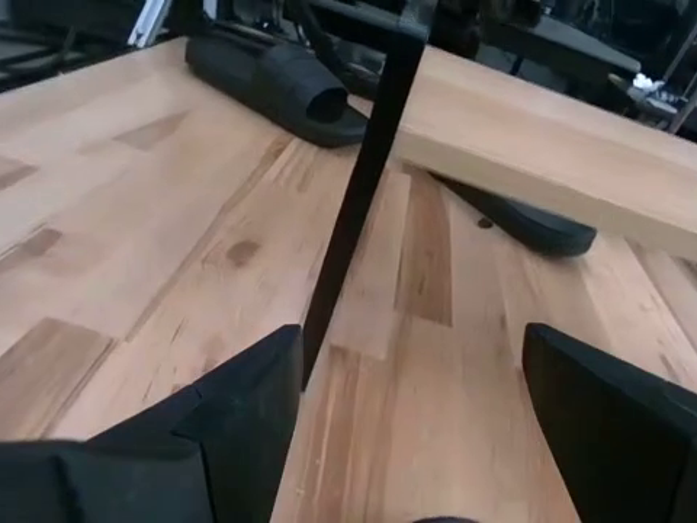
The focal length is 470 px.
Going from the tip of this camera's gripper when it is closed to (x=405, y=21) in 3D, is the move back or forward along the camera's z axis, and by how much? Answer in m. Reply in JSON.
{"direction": "forward", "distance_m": 0.043}

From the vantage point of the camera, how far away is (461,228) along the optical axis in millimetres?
438

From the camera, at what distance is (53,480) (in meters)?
0.037

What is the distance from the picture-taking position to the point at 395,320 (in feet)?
1.018

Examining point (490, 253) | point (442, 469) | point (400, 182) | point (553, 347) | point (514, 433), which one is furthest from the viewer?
point (400, 182)

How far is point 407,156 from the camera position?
0.568 ft

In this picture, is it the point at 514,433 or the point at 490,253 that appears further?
the point at 490,253

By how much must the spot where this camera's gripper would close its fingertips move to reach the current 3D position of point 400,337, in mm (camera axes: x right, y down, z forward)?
(16, 30, 190)

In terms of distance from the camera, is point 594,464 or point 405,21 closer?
point 594,464

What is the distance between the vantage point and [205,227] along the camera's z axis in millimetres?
335

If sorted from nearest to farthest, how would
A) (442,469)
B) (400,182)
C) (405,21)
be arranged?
(405,21), (442,469), (400,182)

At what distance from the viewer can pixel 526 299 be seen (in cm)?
37.1

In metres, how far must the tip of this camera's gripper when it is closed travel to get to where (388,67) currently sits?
0.096

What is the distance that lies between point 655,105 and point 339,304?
8.015 ft

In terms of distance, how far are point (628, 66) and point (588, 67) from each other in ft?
0.262

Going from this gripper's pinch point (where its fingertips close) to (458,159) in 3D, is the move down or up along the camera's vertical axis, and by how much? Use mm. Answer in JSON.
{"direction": "up", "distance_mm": 56}

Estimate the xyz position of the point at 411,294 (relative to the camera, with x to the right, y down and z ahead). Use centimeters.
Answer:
(4.6, 2.4, 33.8)

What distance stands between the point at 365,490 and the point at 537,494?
0.093 m

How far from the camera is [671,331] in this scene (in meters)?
0.395

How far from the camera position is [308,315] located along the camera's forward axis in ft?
0.724

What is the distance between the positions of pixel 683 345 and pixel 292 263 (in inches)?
13.25

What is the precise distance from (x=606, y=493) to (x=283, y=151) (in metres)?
0.432

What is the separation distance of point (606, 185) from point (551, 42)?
2.908ft

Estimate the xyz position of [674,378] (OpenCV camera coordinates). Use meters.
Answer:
(0.249, 0.089, 0.342)

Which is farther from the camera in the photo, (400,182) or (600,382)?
(400,182)

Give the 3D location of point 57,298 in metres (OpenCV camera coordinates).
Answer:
(-0.151, 0.019, 0.252)

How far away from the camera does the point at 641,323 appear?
0.392 m
